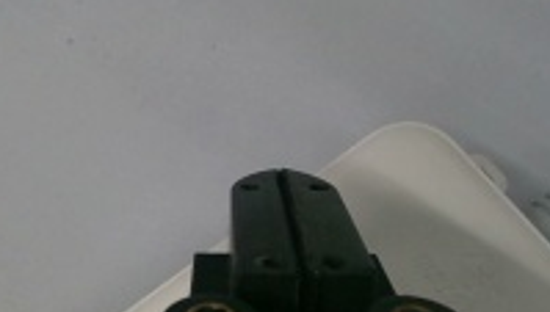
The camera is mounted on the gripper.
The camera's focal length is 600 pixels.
In this picture, how far from the camera is pixel (134,128)? 17 cm
Work out how far pixel (211,236) is from the camera's viewpoint. 16 cm
What's the z-distance of pixel (95,269) from the camera? 16 cm
Report the depth value at pixel (167,158). 17 cm
Not the pixel distance, the real one: how far is pixel (95,269) from pixel (134,128)? 4 cm
